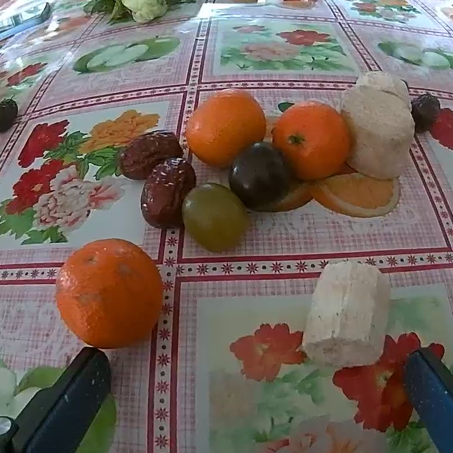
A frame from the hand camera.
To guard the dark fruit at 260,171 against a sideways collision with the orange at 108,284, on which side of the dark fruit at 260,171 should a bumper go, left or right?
Left
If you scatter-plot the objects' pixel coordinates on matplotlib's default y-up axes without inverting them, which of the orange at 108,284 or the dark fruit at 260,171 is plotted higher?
The orange
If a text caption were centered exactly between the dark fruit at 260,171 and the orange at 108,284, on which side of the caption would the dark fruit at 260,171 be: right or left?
Right
